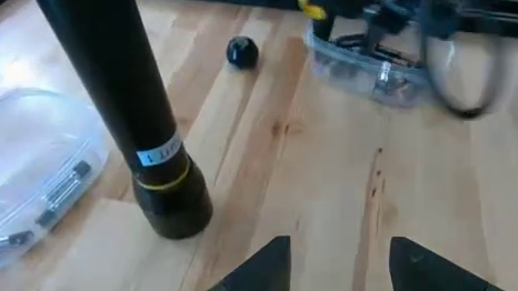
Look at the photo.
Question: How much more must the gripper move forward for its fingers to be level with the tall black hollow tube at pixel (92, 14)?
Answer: The tall black hollow tube at pixel (92, 14): 5.9cm.

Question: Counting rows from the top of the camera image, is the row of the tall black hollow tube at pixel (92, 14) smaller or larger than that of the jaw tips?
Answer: The row number is smaller for the tall black hollow tube at pixel (92, 14).

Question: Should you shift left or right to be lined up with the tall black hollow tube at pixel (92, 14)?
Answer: The tall black hollow tube at pixel (92, 14)? left.

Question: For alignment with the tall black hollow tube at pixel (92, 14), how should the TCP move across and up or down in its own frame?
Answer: Go 9.4cm to the left and 7.3cm up.

